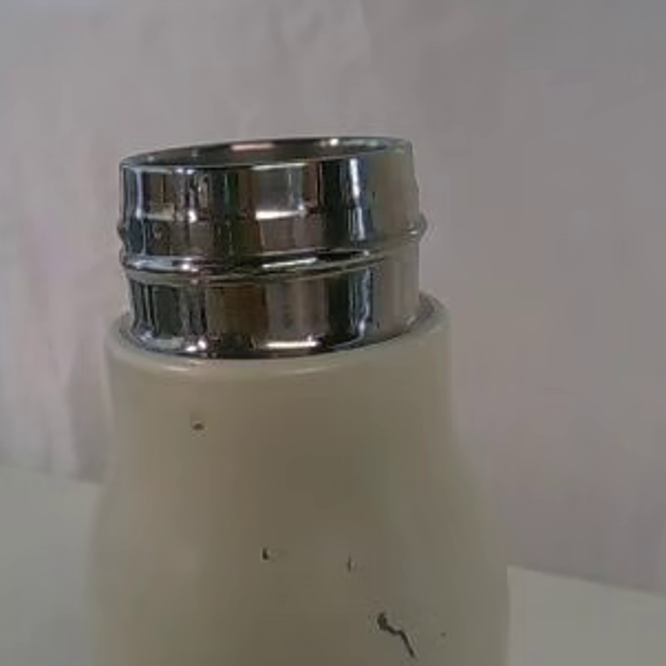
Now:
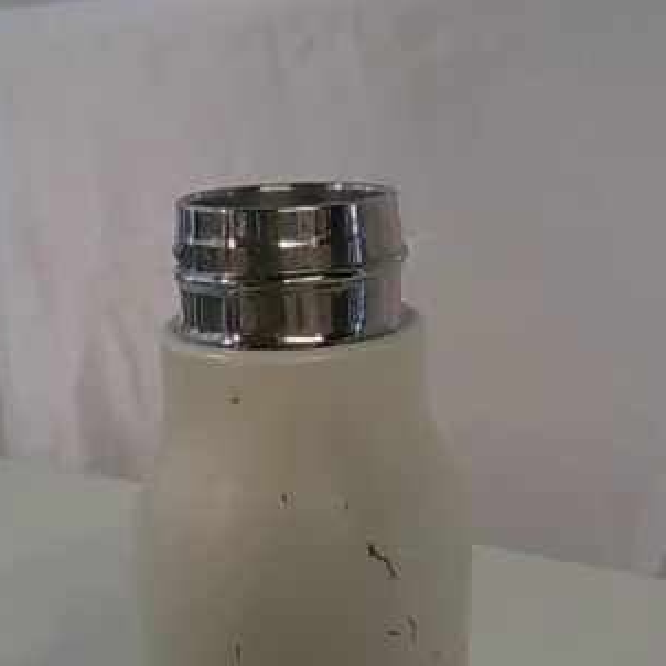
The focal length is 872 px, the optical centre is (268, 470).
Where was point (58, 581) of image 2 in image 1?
[45, 598]
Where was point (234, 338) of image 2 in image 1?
moved
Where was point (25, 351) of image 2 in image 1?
[14, 349]
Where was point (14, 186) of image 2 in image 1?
[1, 175]
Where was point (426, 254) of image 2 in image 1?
[439, 250]
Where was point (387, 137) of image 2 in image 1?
[398, 124]
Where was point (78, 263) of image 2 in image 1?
[69, 257]
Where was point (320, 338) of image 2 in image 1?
moved
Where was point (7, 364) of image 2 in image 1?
out of view
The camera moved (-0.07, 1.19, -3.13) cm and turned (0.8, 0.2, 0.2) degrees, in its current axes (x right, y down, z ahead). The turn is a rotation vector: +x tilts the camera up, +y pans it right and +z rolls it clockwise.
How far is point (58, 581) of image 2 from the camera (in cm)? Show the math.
In image 1: (45, 598)
Lens distortion: small
Without the rotation = (45, 598) rotated by (-0.8, -0.2, -0.2) degrees = (42, 611)
Disparity in y = 611 - 581 = 30 px
Pixels from centre = 611 - 470 = 141 px
Depth = (focal length * move down - pixels from centre * move ahead) / disparity = (872 * 1.19 - 141 * (-3.13)) / 30 = (1037.68 - (-441.33)) / 30 = 1479.01 / 30 = 49.3 cm
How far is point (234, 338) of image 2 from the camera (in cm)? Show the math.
In image 1: it moved, so can't triangulate
Estimated depth ~ 14.2 cm
